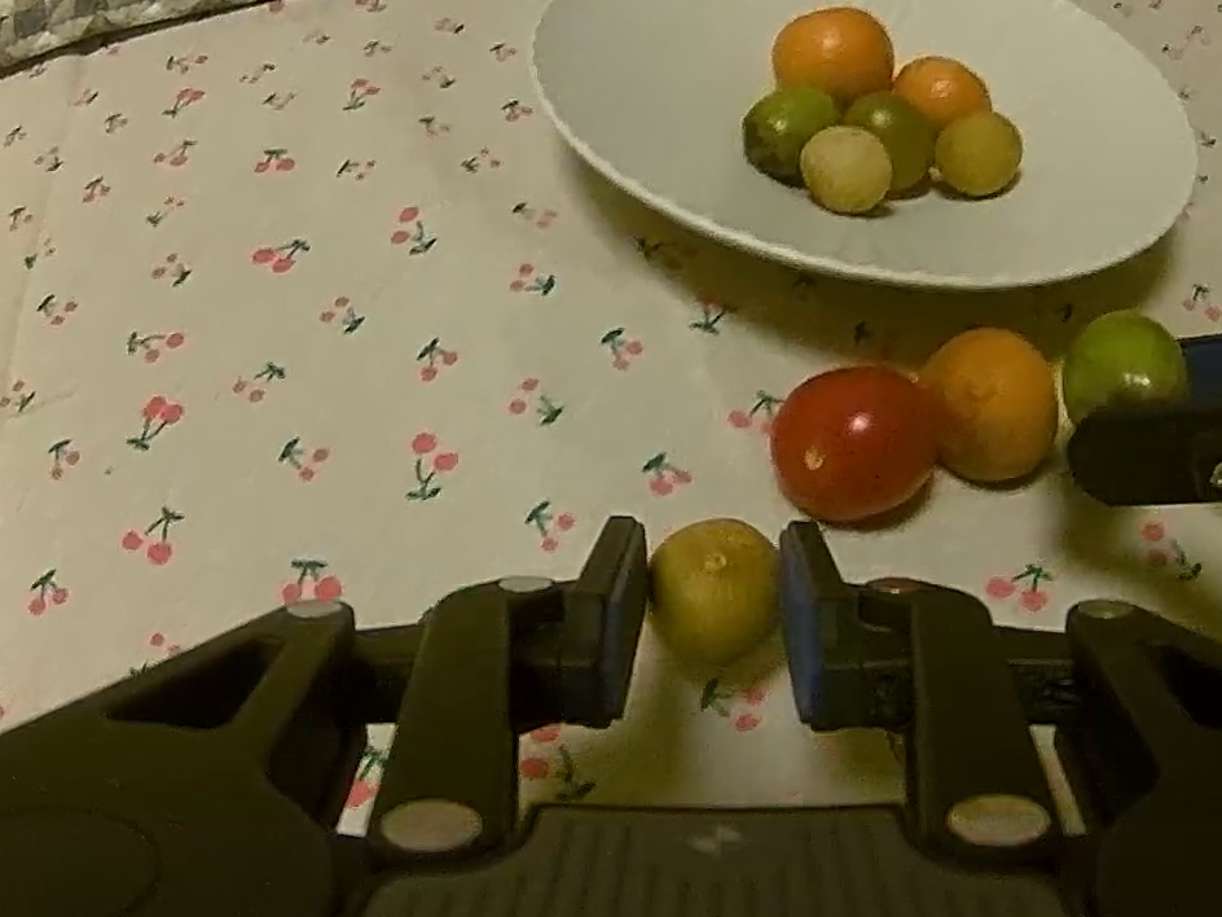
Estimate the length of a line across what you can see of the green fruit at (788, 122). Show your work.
Actual span ≈ 3.0 cm
Edge pixels: (759, 168), (811, 88)
Apparent span = √((811 - 759)² + (168 - 88)²) = 95 px
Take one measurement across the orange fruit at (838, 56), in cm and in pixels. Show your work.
Actual span ≈ 4.0 cm
Edge pixels: (776, 77), (890, 39)
Apparent span = √((890 - 776)² + (77 - 39)²) = 120 px
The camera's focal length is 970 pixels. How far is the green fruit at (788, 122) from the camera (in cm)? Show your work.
Depth = focal length · actual span / apparent span = 970 · 3.0 / 95 = 30.6 cm
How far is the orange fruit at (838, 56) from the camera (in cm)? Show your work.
Depth = focal length · actual span / apparent span = 970 · 4.0 / 120 = 32.3 cm
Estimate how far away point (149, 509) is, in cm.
19.8
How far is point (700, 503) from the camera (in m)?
0.215
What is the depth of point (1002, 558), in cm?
21.2
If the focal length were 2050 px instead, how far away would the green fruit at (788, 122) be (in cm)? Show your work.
Depth = focal length · actual span / apparent span = 2050 · 3.0 / 95 = 64.7 cm
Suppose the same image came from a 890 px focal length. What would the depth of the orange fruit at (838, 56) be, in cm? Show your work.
Depth = focal length · actual span / apparent span = 890 · 4.0 / 120 = 29.7 cm
